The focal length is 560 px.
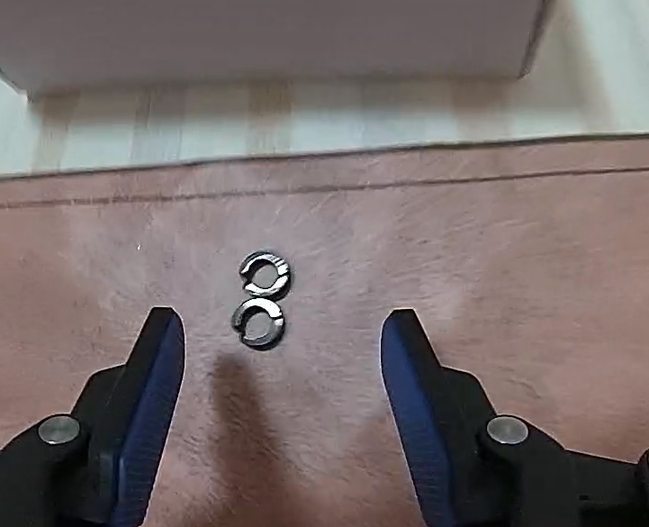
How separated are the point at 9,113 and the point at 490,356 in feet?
0.62

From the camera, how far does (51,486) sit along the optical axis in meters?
0.07

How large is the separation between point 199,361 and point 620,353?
116mm

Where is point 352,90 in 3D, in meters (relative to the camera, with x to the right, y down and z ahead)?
(0.009, -0.053, 0.166)

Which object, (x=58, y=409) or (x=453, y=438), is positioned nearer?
(x=453, y=438)

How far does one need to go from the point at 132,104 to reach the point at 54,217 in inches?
1.84

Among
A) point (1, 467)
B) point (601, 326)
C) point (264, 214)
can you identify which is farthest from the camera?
point (264, 214)

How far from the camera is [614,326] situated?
5.44 inches

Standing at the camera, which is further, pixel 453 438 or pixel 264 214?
pixel 264 214

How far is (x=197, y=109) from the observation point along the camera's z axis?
171 millimetres

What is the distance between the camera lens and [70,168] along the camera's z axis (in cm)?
17.2

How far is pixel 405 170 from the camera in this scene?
15.7cm

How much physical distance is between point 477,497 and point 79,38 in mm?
155

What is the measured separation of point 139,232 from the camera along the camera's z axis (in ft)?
0.54

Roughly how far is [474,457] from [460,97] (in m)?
0.12

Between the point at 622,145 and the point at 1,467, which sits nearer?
the point at 1,467

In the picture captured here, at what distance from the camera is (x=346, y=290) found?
151mm

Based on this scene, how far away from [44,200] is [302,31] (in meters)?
0.10

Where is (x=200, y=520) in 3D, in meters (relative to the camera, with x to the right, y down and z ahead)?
(-0.032, 0.072, 0.139)

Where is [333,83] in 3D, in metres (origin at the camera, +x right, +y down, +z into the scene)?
(0.003, -0.056, 0.167)

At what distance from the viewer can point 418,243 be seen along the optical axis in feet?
0.50

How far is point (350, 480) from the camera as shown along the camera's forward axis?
0.452 ft

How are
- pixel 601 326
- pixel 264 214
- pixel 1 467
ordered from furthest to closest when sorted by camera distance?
pixel 264 214 → pixel 601 326 → pixel 1 467
